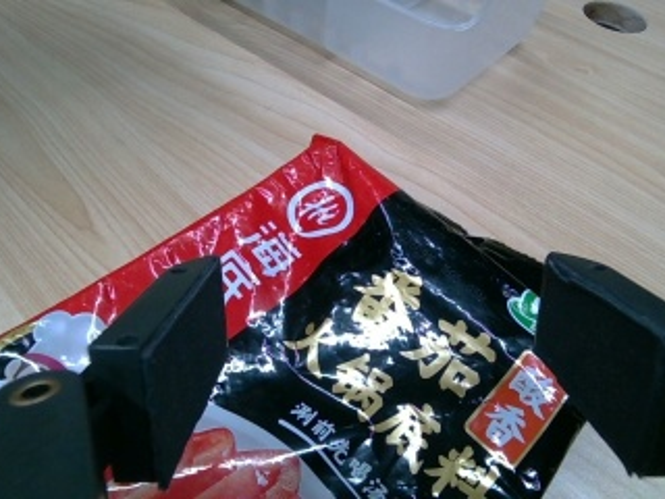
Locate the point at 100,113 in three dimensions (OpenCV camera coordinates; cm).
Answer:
(-12.4, -7.3, 24.4)

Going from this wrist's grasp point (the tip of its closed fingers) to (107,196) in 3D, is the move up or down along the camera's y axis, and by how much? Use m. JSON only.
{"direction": "up", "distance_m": 0.033}

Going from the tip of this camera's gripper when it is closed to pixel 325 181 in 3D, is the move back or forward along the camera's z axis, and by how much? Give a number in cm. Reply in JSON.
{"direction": "forward", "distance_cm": 2.5}

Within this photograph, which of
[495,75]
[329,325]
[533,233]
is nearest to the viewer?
[329,325]

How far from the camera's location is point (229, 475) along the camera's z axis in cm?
8.9

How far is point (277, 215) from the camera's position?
13.0cm

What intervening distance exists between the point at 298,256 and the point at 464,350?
5.0cm

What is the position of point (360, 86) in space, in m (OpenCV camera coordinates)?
(0.017, -0.099, 0.273)

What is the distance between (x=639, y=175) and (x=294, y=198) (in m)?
0.210

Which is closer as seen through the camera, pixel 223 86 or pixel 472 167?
pixel 472 167

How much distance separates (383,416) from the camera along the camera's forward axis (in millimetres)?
101

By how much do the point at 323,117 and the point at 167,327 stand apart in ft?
0.681

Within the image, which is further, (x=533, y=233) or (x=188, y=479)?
(x=533, y=233)

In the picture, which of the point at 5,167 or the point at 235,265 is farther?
the point at 5,167

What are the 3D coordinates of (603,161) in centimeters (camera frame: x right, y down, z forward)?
(15.1, -4.9, 24.6)

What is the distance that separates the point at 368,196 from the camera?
130 mm

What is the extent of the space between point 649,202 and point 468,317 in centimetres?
18.5

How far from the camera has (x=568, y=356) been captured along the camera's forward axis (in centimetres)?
7.9

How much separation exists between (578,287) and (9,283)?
200 millimetres

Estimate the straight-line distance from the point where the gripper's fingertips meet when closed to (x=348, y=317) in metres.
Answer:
0.011

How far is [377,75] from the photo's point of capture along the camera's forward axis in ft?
0.890

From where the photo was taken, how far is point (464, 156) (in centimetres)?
24.1

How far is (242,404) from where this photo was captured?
9.9cm

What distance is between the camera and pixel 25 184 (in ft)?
0.694

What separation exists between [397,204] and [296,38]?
216 millimetres

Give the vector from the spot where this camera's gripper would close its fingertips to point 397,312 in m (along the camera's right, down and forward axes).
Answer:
(0.004, 0.007, -0.003)

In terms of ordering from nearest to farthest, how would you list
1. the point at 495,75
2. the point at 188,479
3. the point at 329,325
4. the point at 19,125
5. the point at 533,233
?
the point at 188,479, the point at 329,325, the point at 533,233, the point at 19,125, the point at 495,75
